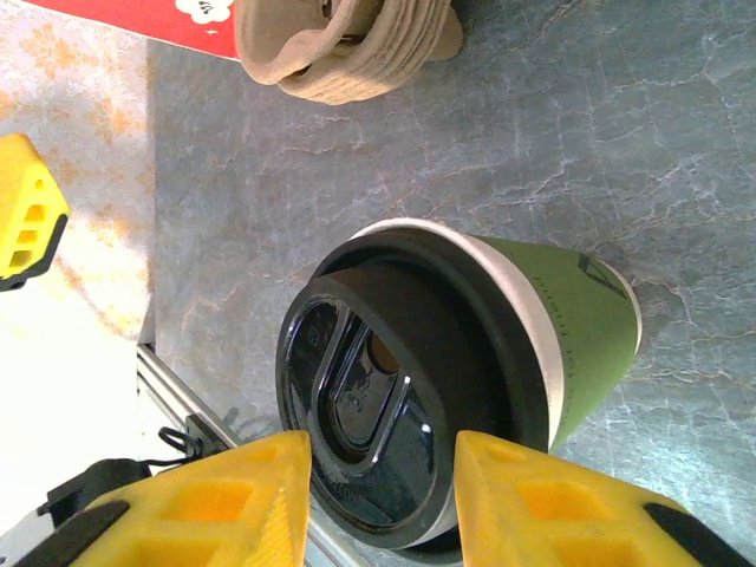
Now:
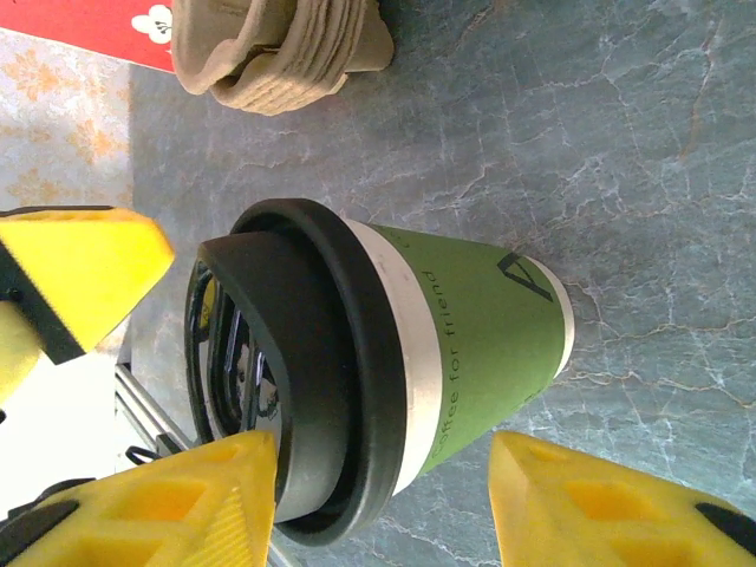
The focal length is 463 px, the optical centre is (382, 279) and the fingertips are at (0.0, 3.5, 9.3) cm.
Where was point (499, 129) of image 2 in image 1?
[582, 126]
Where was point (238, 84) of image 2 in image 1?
[308, 73]
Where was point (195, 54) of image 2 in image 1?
[261, 42]
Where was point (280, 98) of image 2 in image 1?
[352, 89]
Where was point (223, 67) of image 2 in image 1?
[305, 59]
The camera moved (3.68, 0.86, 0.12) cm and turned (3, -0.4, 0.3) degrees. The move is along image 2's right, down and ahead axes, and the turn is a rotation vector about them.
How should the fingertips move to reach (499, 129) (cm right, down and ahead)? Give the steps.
In image 1: (582, 126)
Lens distortion: small
Corrected for the turn = (582, 126) rotated by (-3, 0.4, -0.3) degrees = (582, 151)
Disparity in x = 582 - 499 = 83 px
Pixels from centre = 582 - 382 = 200 px
Depth = (focal length × move right - pixels from centre × move ahead) / disparity = (463 × 3.68 - 200 × 0.12) / 83 = (1703.84 - 24) / 83 = 1679.84 / 83 = 20.2 cm
Right of the camera = (x - centre x) × depth / focal length = (499 - 382) × 20.2 / 463 = 5.1 cm
Down from the camera = (y - centre y) × depth / focal length = (129 - 279) × 20.2 / 463 = -6.5 cm
From the fingertips = (right, down, depth) - fingertips = (5.1, -6.5, 20.2) - (0.0, 3.5, 9.3) = (5.1, -10.0, 10.9) cm
Between the fingers? no
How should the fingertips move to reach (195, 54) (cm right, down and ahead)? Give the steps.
In image 1: (261, 42)
Lens distortion: small
Corrected for the turn = (261, 42) rotated by (-3, 0.4, -0.3) degrees = (266, 73)
Disparity in x = 266 - 195 = 71 px
Pixels from centre = 266 - 382 = -116 px
Depth = (focal length × move right - pixels from centre × move ahead) / disparity = (463 × 3.68 - (-116) × 0.12) / 71 = (1703.84 - (-13.92)) / 71 = 1717.76 / 71 = 24.2 cm
Right of the camera ≈ -9.9 cm
Down from the camera ≈ -11.8 cm
From the fingertips = (right, down, depth) - fingertips = (-9.9, -11.8, 24.2) - (0.0, 3.5, 9.3) = (-9.9, -15.3, 14.9) cm
Between the fingers? no
